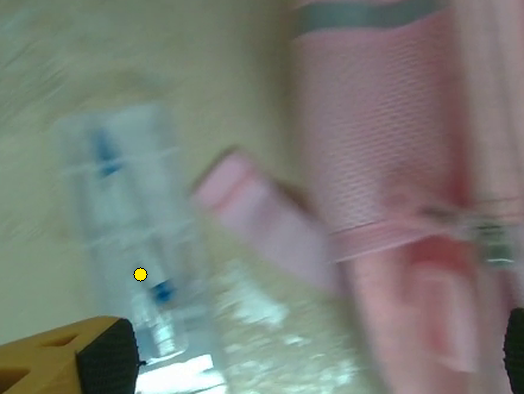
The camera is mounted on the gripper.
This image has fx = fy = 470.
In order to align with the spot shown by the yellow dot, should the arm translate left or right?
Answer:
left
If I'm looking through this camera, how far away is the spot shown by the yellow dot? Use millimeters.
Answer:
182 millimetres
